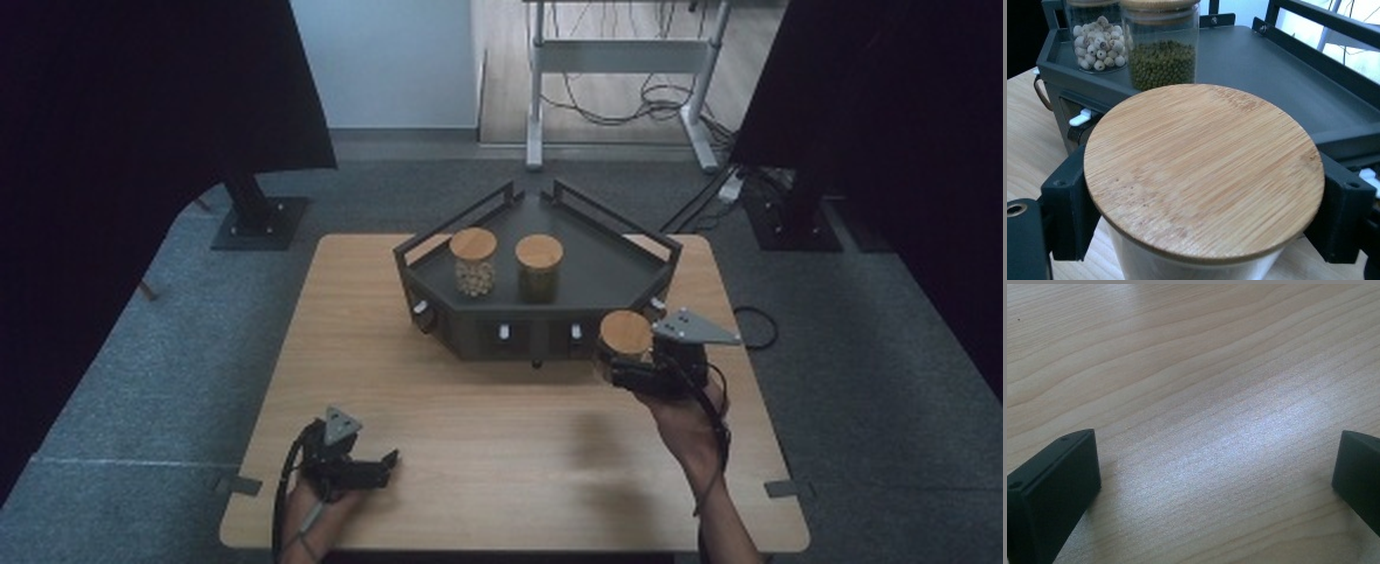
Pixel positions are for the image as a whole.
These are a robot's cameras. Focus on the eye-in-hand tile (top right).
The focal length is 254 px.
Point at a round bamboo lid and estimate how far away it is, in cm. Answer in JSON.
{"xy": [1203, 169], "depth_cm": 7.1}
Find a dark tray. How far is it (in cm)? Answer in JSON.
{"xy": [1273, 70], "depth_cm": 28.1}
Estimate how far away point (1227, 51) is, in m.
0.32
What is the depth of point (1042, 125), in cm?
42.2
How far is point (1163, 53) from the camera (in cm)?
20.0
